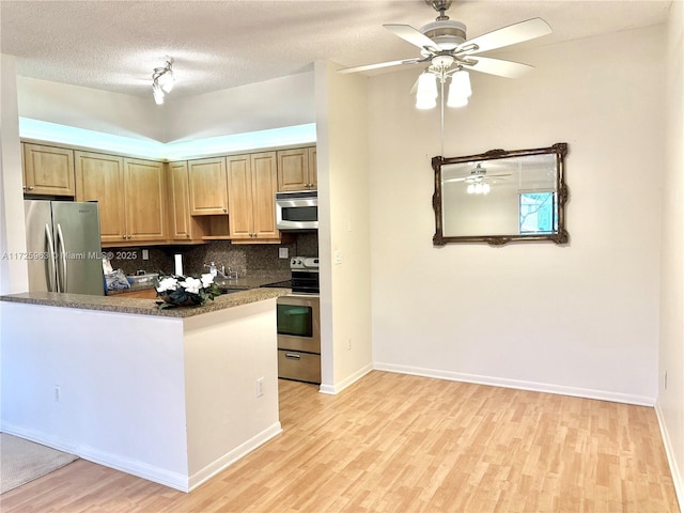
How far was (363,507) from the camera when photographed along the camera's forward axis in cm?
246

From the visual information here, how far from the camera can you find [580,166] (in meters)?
3.77

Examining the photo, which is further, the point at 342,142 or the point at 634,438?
the point at 342,142

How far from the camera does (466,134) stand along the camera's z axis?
4.20 metres

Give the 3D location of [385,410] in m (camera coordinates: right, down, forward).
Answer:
(0.34, 1.21, 3.73)

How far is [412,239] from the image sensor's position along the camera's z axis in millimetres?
4508

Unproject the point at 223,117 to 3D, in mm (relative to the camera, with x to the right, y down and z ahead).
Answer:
(-1275, -1506, 5160)

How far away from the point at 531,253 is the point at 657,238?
886 mm

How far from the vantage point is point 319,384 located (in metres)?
4.41

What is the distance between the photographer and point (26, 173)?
4.24m

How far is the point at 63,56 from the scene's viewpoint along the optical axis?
12.4ft

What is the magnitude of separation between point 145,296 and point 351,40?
338 centimetres

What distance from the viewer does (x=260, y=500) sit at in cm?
253

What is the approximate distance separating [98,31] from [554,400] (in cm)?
437

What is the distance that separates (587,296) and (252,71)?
136 inches

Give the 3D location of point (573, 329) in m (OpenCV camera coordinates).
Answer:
(1.88, 0.59, 3.88)

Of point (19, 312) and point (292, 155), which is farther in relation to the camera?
point (292, 155)

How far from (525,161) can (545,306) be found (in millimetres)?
1207

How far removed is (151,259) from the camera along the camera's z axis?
5863 millimetres

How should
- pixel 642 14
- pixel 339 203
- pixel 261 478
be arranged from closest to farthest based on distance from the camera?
1. pixel 261 478
2. pixel 642 14
3. pixel 339 203

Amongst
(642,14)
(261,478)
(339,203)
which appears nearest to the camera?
(261,478)

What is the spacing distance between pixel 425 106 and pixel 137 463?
8.85 feet
